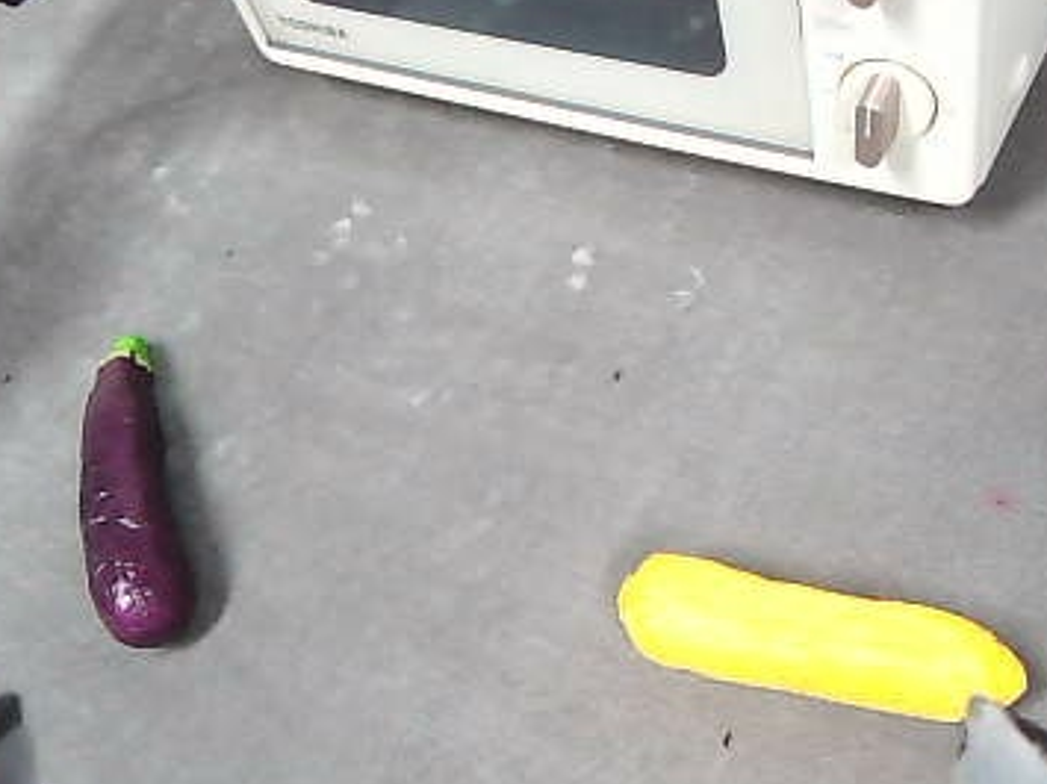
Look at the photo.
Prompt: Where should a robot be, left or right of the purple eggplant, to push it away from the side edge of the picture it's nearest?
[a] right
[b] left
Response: b

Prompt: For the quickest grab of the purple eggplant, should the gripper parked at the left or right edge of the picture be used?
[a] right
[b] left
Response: b

